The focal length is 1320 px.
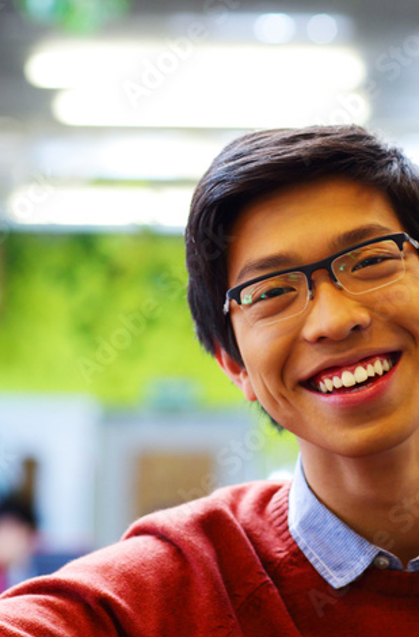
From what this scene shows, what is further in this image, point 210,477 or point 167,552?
point 210,477

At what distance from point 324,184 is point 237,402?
6.60 m

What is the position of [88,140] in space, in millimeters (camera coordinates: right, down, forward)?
(-520, -767, 5742)

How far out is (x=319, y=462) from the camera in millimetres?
1440

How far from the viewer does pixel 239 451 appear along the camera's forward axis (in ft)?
22.9

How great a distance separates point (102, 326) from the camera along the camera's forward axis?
8.26m

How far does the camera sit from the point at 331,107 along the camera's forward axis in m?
4.76

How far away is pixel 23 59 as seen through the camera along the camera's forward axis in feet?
15.7

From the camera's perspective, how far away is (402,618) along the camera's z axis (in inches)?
52.9

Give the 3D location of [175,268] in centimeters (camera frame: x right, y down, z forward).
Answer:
(-21, -31, 816)

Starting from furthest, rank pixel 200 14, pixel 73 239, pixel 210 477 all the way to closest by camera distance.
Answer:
pixel 73 239 → pixel 210 477 → pixel 200 14

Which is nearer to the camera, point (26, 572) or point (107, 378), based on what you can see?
point (26, 572)

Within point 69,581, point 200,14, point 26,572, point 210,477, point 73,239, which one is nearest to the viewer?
point 69,581

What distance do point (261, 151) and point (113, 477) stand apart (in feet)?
19.4

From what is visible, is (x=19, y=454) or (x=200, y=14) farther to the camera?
(x=19, y=454)

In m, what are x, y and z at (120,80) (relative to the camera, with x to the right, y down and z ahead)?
(-0.32, -0.85, 4.74)

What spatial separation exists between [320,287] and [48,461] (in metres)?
6.07

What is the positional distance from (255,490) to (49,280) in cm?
685

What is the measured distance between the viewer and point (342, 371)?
1.36 meters

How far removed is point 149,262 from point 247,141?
21.9 ft

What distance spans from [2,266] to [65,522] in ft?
6.15

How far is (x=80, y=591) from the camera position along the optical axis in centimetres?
131

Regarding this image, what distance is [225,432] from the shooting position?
7012mm
